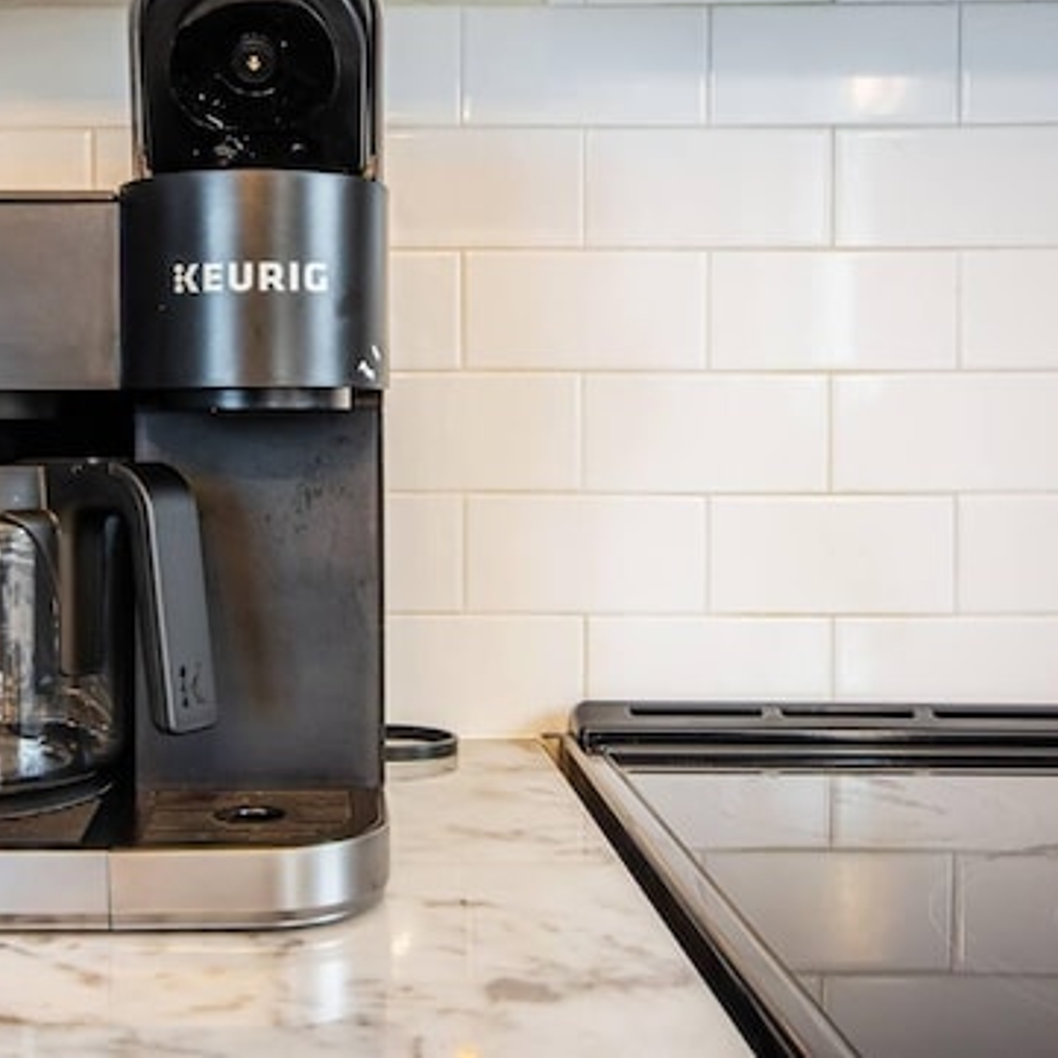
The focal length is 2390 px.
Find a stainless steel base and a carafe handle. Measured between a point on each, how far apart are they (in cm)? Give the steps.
Stainless steel base: at (60, 877), depth ~ 118.3 cm
Carafe handle: at (156, 578), depth ~ 120.0 cm
Difference across the image ~ 15.4 cm
Depth difference = 120.0 - 118.3 = 1.7 cm
Total distance = sqrt(difference across the image**2 + depth difference**2) = sqrt(15.4**2 + 1.7**2) = 15.5 cm
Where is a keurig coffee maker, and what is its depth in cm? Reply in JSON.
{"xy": [106, 490], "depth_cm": 122.1}
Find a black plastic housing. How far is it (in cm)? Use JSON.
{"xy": [253, 285], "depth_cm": 120.8}
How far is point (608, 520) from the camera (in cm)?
166.2
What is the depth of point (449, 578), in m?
1.664
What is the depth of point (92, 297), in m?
1.250
